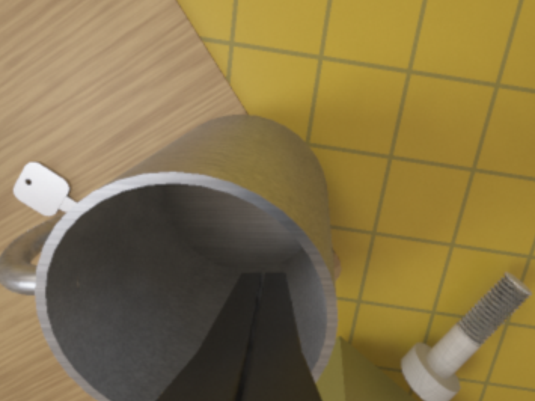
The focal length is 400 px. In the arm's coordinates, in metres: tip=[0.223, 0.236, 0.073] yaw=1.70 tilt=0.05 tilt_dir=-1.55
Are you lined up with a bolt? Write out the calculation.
Bolt: pixel (461, 342)
Where the gripper would land: (285, 184)
Offset right in the picture ≈ 0.093 m
Offset up in the picture ≈ -0.082 m
Picture right, in the arm's axes = (cos(yaw), sin(yaw)) = (cos(1.70), sin(1.70)) = (-0.129, 0.992)
Picture up, in the arm's axes = (-sin(yaw), cos(yaw)) = (-0.992, -0.129)
Move = offset right × picture right + offset up × picture up = 0.093 × (-0.129, 0.992) + (-0.082) × (-0.992, -0.129) = (0.069, 0.103) m
Target = tip + move = (0.223, 0.236) + (0.069, 0.103) = (0.292, 0.339) m
Length of the move = √(0.069² + 0.103²) = 0.124 m
Lined up (within 0.02 m)? 0.124 ≥ 0.02, so no
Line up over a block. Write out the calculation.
Block: pixel (369, 398)
Where the gripper would land: (285, 184)
Offset right in the picture ≈ 0.044 m
Offset up in the picture ≈ -0.110 m
Picture right, in the arm's axes = (cos(yaw), sin(yaw)) = (cos(1.70), sin(1.70)) = (-0.129, 0.992)
Picture up, in the arm's axes = (-sin(yaw), cos(yaw)) = (-0.992, -0.129)
Move = offset right × picture right + offset up × picture up = 0.044 × (-0.129, 0.992) + (-0.110) × (-0.992, -0.129) = (0.103, 0.058) m
Target = tip + move = (0.223, 0.236) + (0.103, 0.058) = (0.326, 0.294) m
Length of the move = √(0.103² + 0.058²) = 0.118 m
Lined up before the move (within 0.02 m)? 0.118 ≥ 0.02, so no
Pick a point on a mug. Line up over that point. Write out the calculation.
Mug: pixel (178, 257)
Where the gripper would land: (285, 184)
Offset right in the picture ≈ -0.054 m
Offset up in the picture ≈ -0.034 m
Picture right, in the arm's axes = (cos(yaw), sin(yaw)) = (cos(1.70), sin(1.70)) = (-0.129, 0.992)
Picture up, in the arm's axes = (-sin(yaw), cos(yaw)) = (-0.992, -0.129)
Move = offset right × picture right + offset up × picture up = -0.054 × (-0.129, 0.992) + (-0.034) × (-0.992, -0.129) = (0.041, -0.049) m
Target = tip + move = (0.223, 0.236) + (0.041, -0.049) = (0.264, 0.187) m
Length of the move = √(0.041² + (-0.049)²) = 0.064 m
Lined up before the move (within 0.02 m)? 0.064 ≥ 0.02, so no
